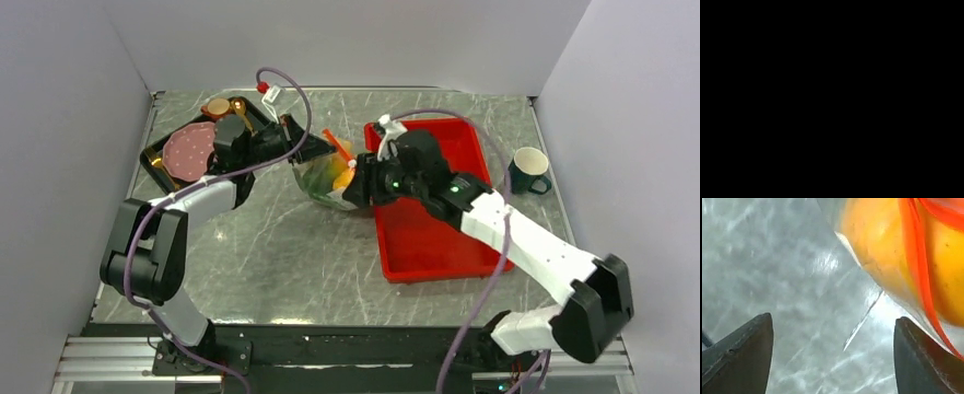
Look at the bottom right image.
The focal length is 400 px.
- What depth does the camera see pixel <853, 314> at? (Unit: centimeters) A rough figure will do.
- 37 centimeters
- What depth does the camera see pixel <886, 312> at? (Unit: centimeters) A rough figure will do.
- 36 centimeters
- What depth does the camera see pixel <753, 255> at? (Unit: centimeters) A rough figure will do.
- 43 centimeters
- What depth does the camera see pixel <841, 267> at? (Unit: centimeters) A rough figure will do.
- 38 centimeters
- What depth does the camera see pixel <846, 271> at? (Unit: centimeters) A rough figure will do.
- 38 centimeters
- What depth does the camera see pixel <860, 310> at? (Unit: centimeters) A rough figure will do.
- 37 centimeters
